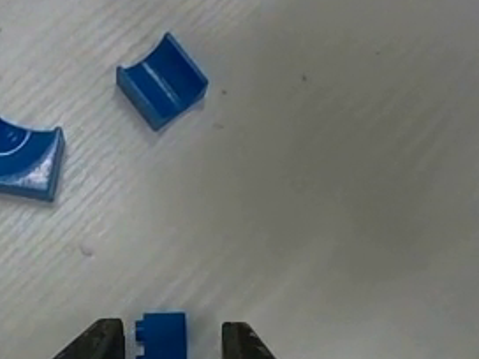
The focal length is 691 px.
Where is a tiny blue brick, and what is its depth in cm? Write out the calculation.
Pixel: (164, 351)
Endpoints: (140, 350), (187, 350)
Size in the image = 187 − 140 = 47 px
Physical size ≈ 1.1 cm
Distance = focal length × physical size / size in the image = 691 × 1.1 / 47 = 16.2 cm
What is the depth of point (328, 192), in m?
0.172
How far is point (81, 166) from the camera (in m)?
0.165
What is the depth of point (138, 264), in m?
0.164
